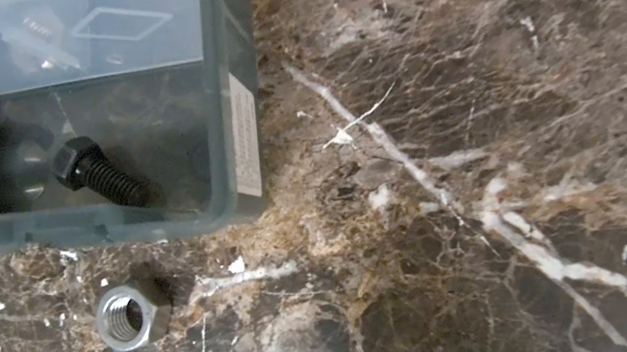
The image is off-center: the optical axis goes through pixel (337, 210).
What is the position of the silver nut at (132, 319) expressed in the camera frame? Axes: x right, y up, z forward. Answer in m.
[-0.086, -0.040, 0.166]

